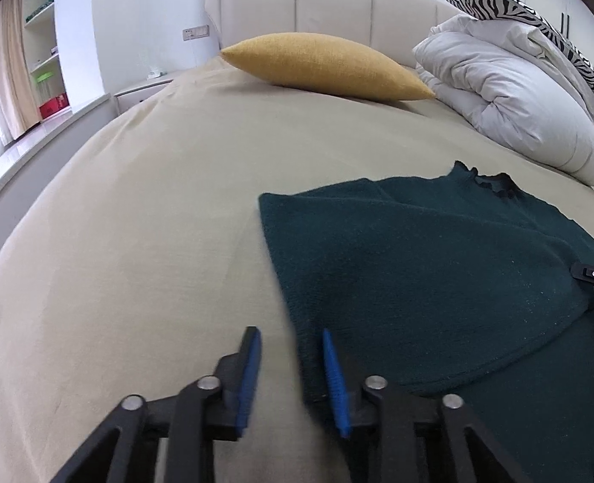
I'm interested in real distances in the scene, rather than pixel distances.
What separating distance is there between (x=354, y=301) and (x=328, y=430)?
6.6 centimetres

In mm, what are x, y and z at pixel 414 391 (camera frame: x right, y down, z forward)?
(55, 67, 97)

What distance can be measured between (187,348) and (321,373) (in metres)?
0.067

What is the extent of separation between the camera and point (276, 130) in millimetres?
309

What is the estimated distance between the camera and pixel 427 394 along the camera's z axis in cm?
9.6

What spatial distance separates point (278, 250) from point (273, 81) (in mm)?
455

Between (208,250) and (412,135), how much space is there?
0.331 m

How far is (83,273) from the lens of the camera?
14.4 cm

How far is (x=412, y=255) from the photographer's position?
0.506 feet

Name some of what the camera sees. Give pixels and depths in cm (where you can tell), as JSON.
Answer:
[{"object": "padded headboard", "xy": [332, 4]}, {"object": "yellow cushion", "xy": [324, 66], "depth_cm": 40.7}, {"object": "bunched white duvet", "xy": [511, 97]}, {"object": "beige bed sheet", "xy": [140, 205], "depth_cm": 19.9}, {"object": "zebra-print pillow", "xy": [523, 16]}, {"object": "dark green knit sweater", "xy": [417, 269], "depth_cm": 14.7}]

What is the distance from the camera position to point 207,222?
0.599ft

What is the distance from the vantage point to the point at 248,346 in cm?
9.6

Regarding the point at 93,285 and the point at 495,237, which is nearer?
the point at 93,285

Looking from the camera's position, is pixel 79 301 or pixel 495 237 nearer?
pixel 79 301

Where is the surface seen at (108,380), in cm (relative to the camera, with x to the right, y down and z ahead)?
(-9.8, 6.9, 9.5)

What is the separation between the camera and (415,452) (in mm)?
44

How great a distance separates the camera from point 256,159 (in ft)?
0.823

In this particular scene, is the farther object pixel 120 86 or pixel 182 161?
pixel 120 86
